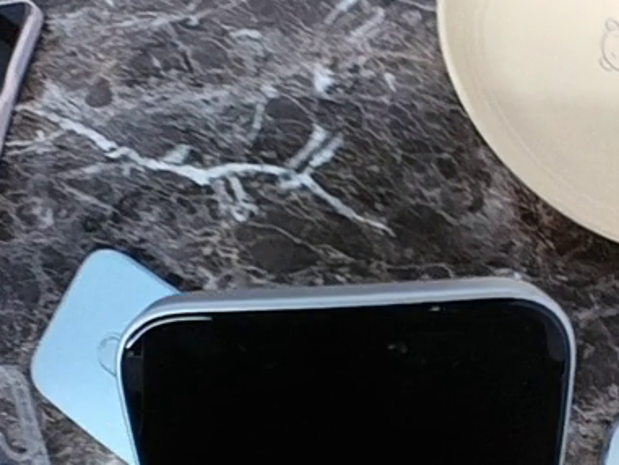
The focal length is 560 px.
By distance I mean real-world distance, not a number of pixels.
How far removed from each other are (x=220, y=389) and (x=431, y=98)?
19.0 centimetres

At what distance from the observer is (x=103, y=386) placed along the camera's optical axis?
223mm

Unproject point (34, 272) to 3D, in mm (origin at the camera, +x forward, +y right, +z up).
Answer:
(253, -136, -19)

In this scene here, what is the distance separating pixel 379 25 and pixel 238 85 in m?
0.07

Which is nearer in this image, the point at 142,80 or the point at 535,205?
the point at 535,205

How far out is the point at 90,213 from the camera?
25.4 centimetres

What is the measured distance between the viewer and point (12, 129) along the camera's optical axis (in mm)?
273

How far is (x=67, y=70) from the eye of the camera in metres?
0.27

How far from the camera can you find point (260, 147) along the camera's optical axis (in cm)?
24.6

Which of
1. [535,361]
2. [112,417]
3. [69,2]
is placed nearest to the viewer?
[535,361]

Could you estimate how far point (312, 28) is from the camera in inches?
10.06

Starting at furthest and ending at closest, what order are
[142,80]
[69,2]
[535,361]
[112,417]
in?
[69,2] > [142,80] > [112,417] > [535,361]

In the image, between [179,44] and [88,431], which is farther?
[179,44]

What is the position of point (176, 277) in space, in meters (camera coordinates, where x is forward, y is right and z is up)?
(0.240, -0.059, -0.019)

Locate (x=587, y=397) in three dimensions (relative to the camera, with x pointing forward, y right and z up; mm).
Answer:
(202, 113, -68)

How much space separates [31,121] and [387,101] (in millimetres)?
186

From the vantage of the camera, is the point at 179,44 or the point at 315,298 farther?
the point at 179,44

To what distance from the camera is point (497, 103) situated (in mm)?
222

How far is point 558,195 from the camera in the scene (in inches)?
7.85

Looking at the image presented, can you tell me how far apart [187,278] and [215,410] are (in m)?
0.16

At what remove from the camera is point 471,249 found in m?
0.22

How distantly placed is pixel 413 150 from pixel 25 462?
236mm
